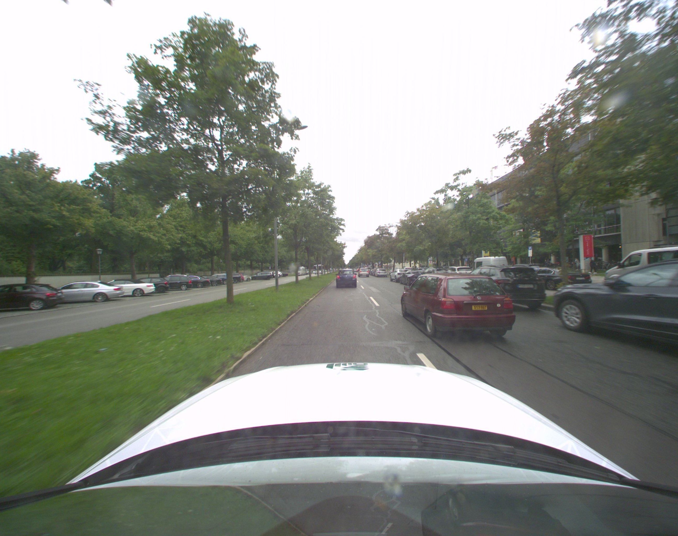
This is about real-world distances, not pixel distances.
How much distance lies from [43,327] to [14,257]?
38.1 m

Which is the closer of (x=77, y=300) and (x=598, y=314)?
(x=598, y=314)

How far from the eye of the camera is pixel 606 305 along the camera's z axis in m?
5.23

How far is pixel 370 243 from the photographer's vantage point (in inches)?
2232

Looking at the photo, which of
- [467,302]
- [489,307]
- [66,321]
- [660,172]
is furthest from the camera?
[66,321]

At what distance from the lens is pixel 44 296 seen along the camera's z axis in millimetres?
13893

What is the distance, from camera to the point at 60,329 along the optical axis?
7.79 meters

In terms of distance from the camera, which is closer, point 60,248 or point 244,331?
point 244,331

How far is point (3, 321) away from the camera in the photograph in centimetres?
1038

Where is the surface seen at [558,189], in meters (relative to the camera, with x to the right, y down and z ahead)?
(7.91, -2.79, 9.34)

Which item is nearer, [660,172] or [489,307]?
[489,307]

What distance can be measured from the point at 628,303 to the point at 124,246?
32.4 m

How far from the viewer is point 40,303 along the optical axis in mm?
13704

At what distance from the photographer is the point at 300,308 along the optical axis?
958 centimetres

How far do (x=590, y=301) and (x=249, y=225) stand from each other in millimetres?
10938

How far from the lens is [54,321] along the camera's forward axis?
9.48 metres

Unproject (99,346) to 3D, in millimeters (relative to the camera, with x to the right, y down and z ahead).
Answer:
(-4416, 1426, 4581)

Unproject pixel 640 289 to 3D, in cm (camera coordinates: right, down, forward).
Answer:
(545, 42, 465)

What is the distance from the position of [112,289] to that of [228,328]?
17.5 meters

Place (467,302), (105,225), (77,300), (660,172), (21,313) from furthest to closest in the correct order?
(105,225) > (77,300) > (21,313) > (660,172) > (467,302)

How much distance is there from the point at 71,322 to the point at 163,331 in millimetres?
6518

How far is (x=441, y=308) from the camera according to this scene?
498 cm

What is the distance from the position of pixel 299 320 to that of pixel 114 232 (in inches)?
1085
